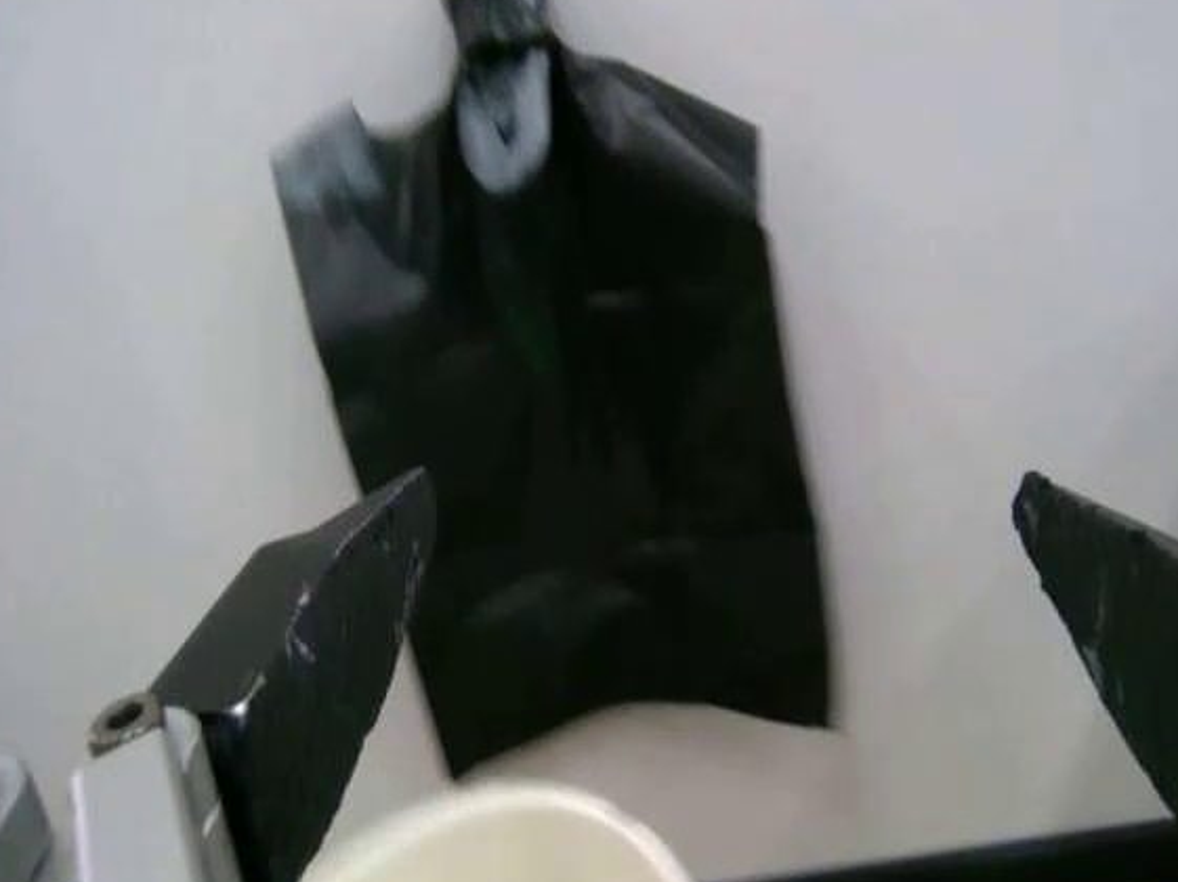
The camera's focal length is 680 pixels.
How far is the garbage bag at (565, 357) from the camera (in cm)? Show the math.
Physical span ~ 26.7 cm
Opposite edges: (333, 393), (775, 326)
Span in the image = sqrt((775 - 333)**2 + (393 - 326)**2) = 447 px
Distance = focal length * physical span / span in the image = 680 * 26.7 / 447 = 40.6 cm
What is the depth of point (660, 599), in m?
0.484
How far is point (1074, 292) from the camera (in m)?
0.441
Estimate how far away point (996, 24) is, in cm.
40.6
